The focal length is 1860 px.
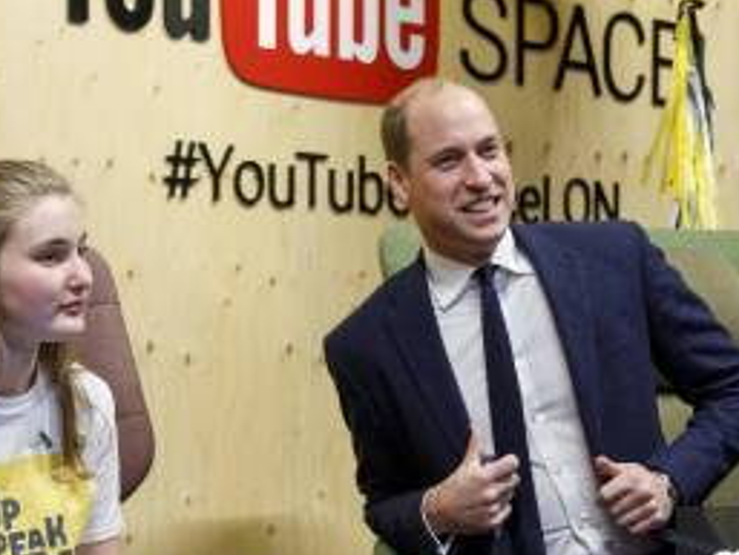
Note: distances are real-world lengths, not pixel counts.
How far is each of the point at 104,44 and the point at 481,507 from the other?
4.28ft

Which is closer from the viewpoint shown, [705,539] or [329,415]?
[705,539]

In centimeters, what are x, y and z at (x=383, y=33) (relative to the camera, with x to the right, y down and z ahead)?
(3, -50, 382)

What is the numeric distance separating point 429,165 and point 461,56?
1168 mm

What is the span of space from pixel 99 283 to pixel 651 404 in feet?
2.82

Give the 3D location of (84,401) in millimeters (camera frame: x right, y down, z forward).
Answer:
(-369, 162, 2448)

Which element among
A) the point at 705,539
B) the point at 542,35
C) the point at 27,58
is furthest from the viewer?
the point at 542,35

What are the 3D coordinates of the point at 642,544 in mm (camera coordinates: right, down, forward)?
(402, 394, 2707)

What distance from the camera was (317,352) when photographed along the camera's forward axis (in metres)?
3.74

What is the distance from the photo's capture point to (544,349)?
2813 mm

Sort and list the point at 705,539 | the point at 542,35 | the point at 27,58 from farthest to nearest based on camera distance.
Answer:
the point at 542,35 → the point at 27,58 → the point at 705,539

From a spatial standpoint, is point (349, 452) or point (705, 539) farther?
point (349, 452)

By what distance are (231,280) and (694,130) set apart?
111cm

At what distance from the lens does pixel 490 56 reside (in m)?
4.04

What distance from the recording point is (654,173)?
14.4ft

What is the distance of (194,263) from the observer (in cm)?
354

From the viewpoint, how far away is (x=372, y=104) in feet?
12.6

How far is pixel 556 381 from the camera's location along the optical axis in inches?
110

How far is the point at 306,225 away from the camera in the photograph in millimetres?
3719

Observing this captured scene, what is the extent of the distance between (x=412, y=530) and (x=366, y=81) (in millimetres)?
1397

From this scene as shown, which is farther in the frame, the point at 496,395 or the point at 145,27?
the point at 145,27

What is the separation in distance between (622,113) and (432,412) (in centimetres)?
178

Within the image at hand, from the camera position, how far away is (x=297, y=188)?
12.2ft
